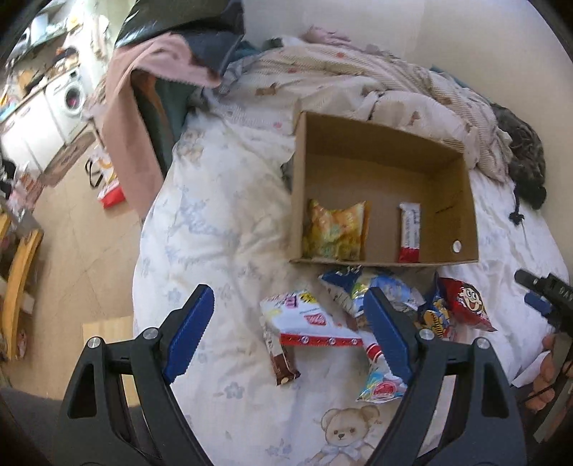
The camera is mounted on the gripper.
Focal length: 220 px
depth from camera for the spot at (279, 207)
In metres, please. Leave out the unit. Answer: 0.358
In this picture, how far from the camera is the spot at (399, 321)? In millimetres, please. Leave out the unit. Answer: 78
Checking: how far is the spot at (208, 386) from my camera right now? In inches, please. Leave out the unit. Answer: 7.6
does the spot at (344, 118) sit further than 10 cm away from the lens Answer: Yes.
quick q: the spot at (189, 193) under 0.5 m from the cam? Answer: Yes.
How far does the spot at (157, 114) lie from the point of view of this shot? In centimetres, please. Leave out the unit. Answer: 37.9
